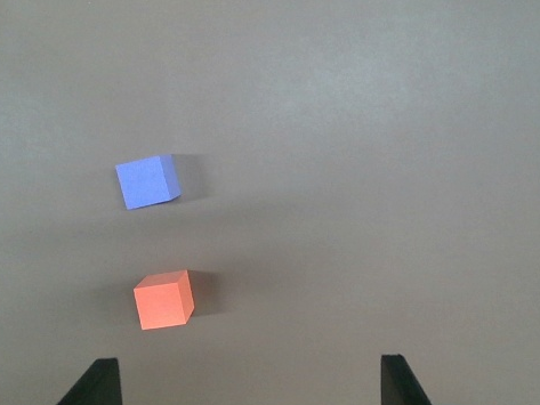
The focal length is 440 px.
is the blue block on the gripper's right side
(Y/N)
N
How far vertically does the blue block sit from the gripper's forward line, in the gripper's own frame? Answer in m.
0.040 up
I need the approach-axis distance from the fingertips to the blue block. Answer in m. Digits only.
0.417
